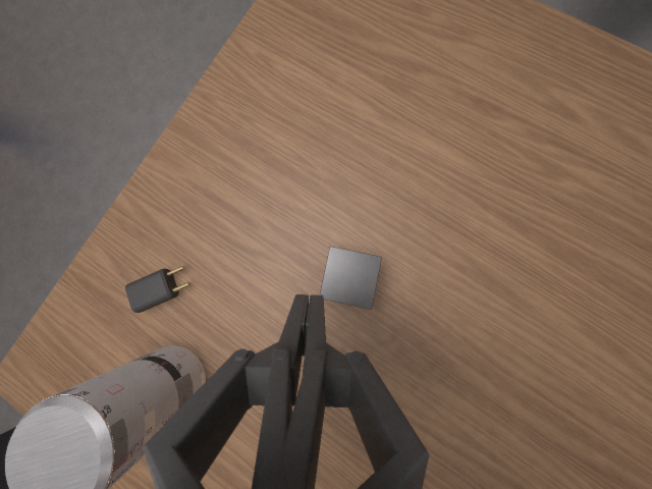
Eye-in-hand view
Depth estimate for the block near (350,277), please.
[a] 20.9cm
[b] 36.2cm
a
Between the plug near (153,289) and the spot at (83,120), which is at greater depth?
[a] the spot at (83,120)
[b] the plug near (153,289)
a
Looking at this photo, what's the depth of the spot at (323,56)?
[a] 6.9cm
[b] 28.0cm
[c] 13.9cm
b
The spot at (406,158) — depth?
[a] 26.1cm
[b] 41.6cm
a
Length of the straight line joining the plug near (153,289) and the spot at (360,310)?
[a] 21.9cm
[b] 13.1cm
a
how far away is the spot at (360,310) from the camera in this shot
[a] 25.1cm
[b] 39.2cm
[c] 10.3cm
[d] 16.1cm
a
